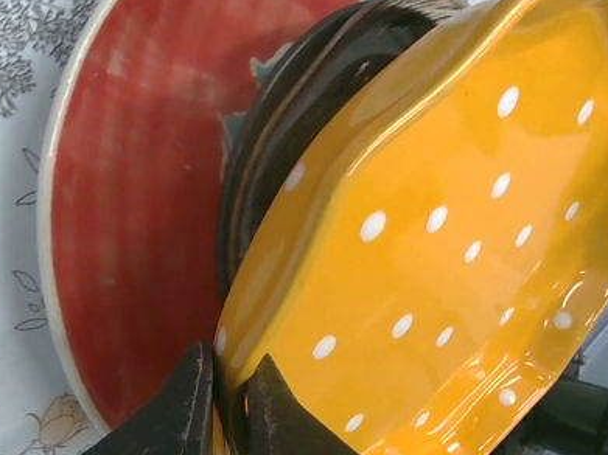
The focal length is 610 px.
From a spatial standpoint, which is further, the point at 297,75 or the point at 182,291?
the point at 182,291

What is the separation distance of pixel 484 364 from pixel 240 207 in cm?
12.3

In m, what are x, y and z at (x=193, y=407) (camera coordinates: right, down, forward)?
(-0.019, 0.030, 0.099)

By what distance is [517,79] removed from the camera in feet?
0.530

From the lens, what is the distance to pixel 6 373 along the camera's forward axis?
0.180 m

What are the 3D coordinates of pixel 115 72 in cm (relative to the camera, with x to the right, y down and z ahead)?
(-5.5, -4.5, 17.8)

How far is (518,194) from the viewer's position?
0.634ft

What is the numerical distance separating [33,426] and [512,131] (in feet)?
0.564

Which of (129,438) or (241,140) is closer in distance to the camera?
(129,438)

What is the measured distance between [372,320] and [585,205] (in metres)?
0.103

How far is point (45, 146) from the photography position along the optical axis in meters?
0.157

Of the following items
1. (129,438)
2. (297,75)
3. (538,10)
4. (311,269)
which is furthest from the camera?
(297,75)

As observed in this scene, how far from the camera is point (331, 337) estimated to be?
0.535 feet

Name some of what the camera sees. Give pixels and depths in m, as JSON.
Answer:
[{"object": "red-and-teal round plate", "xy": [148, 143], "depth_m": 0.196}]

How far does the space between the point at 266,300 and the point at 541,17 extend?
0.092m

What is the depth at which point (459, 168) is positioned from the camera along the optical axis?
0.541 feet

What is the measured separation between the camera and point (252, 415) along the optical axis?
0.353 feet

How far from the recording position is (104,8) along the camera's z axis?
16.5 cm
